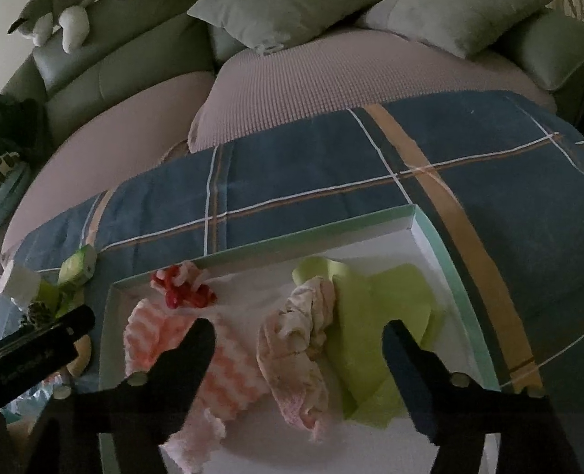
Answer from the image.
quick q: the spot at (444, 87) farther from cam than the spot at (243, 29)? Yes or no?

No.

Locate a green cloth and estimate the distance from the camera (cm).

(383, 314), 18.5 centimeters

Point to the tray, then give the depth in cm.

(438, 247), 19.0 centimeters

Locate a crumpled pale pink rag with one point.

(300, 337)

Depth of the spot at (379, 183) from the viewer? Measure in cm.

Around 27.0 centimeters.

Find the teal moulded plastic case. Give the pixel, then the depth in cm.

Can't see any teal moulded plastic case.

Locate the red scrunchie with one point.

(182, 288)

